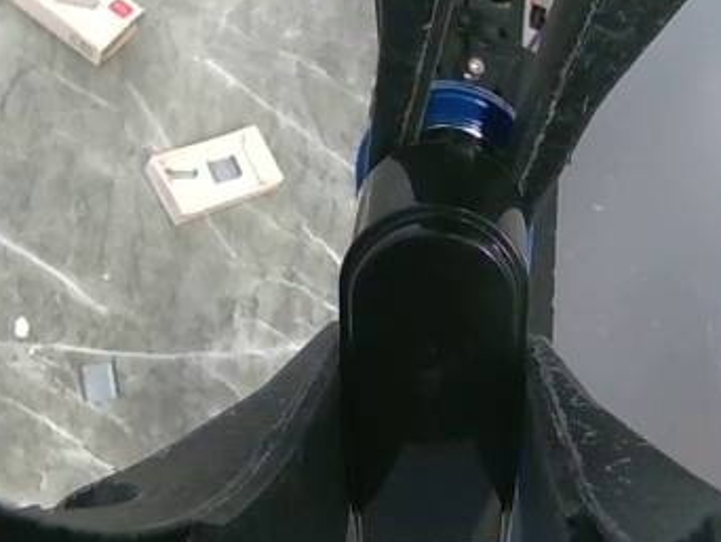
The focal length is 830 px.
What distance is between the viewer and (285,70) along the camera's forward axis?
428mm

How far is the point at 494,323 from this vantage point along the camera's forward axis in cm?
11.5

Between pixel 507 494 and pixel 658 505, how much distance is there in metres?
0.062

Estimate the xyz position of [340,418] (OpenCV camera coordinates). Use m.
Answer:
(-0.003, 0.022, 0.125)

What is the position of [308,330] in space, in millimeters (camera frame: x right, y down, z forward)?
(-23, 28, 397)

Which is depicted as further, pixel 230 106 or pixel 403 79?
pixel 230 106

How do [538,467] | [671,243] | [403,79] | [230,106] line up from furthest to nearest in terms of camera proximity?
[671,243]
[230,106]
[403,79]
[538,467]

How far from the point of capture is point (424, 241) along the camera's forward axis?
11.1 centimetres

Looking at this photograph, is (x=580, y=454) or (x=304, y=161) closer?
(x=580, y=454)

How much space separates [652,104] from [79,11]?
349mm

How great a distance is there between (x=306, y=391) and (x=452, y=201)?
0.033m

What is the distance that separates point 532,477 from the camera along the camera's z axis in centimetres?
11.6

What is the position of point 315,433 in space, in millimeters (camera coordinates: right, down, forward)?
(-5, 21, 108)

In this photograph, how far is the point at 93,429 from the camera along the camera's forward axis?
0.352 m

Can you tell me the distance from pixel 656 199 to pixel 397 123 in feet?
1.355

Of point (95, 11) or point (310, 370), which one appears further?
point (95, 11)

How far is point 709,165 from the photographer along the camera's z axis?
1.750 ft

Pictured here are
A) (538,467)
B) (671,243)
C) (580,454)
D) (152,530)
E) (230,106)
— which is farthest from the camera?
(671,243)

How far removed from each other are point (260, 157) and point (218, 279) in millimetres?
64

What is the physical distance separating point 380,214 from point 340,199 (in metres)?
0.307

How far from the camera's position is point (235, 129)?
40.9 cm

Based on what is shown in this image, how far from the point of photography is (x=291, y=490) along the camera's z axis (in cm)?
9.5

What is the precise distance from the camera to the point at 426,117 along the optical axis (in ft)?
0.467
